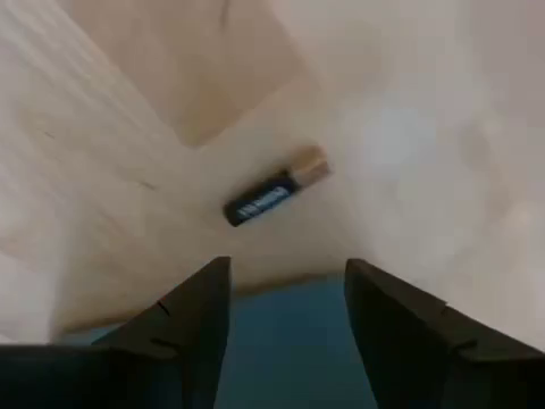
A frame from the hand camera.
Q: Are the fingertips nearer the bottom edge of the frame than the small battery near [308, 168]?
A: yes
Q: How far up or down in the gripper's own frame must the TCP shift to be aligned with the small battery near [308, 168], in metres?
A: up by 0.021 m
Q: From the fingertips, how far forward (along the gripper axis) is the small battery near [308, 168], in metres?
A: approximately 0.039 m
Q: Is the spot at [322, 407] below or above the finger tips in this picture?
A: below
